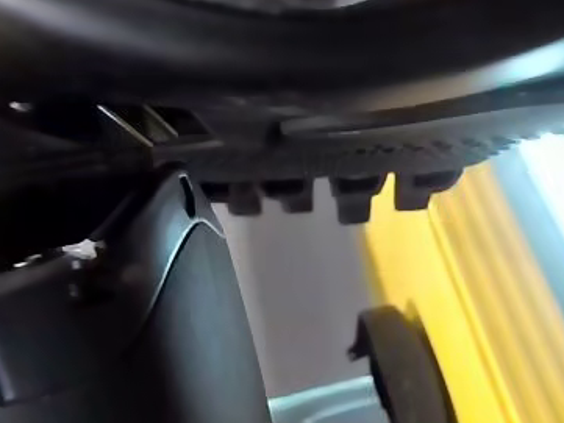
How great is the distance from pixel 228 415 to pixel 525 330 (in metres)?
0.22

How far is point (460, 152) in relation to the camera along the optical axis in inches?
3.03

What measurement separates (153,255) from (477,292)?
0.747 ft

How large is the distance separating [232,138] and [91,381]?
0.125 feet

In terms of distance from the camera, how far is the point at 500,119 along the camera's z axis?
0.219ft

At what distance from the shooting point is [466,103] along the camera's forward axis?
0.06 m

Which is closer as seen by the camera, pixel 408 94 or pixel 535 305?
pixel 408 94

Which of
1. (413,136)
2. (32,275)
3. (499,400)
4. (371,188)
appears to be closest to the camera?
(32,275)

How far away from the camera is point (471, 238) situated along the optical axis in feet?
0.86

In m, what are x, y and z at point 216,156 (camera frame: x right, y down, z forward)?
(-0.010, -0.009, 0.076)

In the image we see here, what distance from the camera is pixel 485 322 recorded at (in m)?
0.24

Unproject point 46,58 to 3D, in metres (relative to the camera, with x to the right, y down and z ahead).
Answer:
(-0.026, -0.017, 0.054)

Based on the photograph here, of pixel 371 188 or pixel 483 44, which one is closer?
pixel 483 44

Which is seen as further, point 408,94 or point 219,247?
point 219,247

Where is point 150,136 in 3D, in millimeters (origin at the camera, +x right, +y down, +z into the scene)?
(-19, -11, 70)

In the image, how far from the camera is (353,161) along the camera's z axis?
3.09 inches

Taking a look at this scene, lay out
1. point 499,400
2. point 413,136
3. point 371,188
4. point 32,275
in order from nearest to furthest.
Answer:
point 32,275
point 413,136
point 371,188
point 499,400

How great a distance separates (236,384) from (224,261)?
0.83 inches

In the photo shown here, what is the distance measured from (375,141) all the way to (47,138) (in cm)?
4.6

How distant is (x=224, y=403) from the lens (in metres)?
0.07

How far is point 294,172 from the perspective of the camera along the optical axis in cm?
8.2

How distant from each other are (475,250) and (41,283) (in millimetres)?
248

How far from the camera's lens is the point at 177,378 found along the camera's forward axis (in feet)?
0.20
